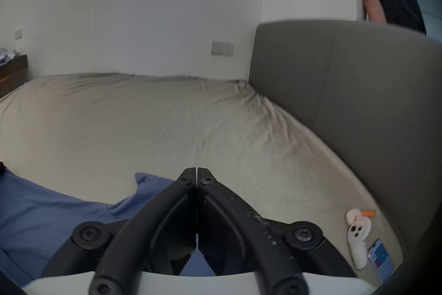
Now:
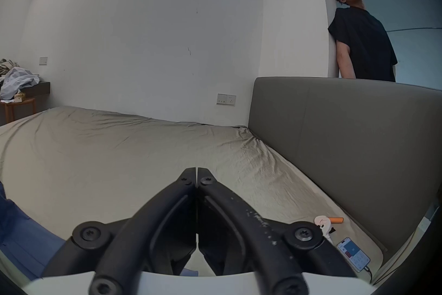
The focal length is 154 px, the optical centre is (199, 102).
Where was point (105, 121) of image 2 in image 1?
[80, 84]
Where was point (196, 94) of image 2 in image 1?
[185, 43]
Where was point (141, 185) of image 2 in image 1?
[100, 166]
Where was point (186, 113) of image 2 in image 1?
[174, 66]
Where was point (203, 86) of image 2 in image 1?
[193, 33]
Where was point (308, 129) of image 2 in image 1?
[333, 84]
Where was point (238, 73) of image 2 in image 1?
[236, 17]
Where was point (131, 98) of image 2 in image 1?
[110, 54]
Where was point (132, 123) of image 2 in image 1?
[109, 82]
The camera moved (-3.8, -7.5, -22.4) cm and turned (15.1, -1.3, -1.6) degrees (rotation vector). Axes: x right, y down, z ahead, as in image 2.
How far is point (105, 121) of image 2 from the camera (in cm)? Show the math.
Match in image 1: (80, 84)
Lens distortion: too large to triangulate
Depth ≈ 109.6 cm
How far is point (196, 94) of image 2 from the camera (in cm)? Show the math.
Match in image 1: (185, 43)
Lens distortion: small
Corrected for the turn = (185, 43) rotated by (-15.1, 1.3, 1.6) degrees = (190, 86)
Disparity in y = 86 - 94 = -8 px, too small to triangulate
Depth ≈ 139.4 cm
